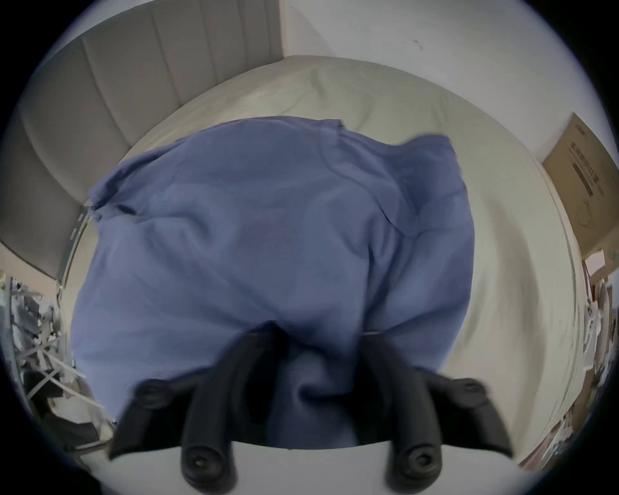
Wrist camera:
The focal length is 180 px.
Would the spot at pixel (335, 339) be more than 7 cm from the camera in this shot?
yes
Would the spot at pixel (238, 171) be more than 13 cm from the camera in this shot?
yes
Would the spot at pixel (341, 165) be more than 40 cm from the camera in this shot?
no
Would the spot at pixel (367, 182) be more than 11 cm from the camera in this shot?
yes
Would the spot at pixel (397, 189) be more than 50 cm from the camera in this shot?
no
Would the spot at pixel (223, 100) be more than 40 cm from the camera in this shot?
no
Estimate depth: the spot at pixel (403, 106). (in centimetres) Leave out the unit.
22.9
